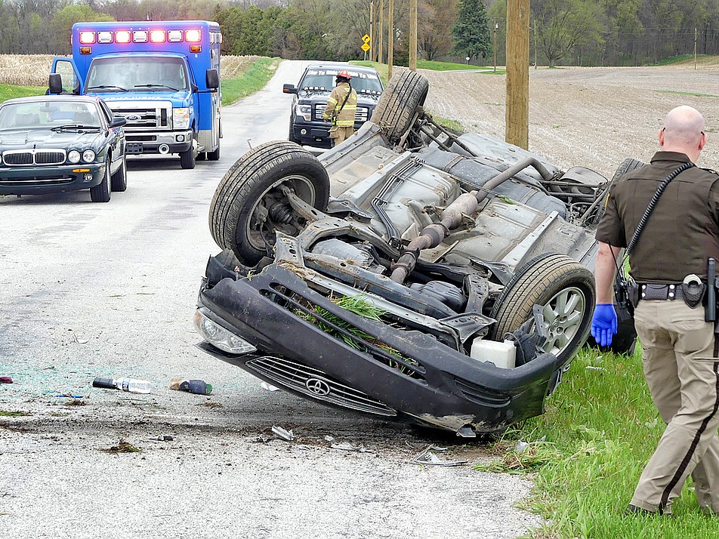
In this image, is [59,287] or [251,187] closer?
[251,187]

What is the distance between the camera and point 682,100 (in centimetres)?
5099

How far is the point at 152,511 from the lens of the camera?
164 inches

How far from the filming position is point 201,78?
69.2ft

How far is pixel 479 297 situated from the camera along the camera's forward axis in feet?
18.6

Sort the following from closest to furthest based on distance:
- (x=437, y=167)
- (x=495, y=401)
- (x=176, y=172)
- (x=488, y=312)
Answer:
(x=495, y=401)
(x=488, y=312)
(x=437, y=167)
(x=176, y=172)

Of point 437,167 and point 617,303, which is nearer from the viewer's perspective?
point 617,303

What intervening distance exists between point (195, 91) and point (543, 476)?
56.8ft

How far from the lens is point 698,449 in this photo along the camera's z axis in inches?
156

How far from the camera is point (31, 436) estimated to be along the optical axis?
506cm

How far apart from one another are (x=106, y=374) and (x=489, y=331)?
2.63 meters

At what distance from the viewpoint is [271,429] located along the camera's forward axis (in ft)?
17.8

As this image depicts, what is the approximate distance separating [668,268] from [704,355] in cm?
40

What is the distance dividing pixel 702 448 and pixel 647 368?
16.8 inches

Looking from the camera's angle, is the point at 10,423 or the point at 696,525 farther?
the point at 10,423

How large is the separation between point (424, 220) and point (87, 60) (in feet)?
52.2

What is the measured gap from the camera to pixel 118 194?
16.2 metres

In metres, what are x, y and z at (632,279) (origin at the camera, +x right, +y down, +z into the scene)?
(1.23, 0.05, 4.20)

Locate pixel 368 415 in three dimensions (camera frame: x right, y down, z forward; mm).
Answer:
(47, 796, 5086)

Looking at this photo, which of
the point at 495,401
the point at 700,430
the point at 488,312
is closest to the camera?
the point at 700,430

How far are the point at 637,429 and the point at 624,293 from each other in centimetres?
146

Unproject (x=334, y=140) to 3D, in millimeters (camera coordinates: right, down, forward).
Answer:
(-440, -2251, 16235)

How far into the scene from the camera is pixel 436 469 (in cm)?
487
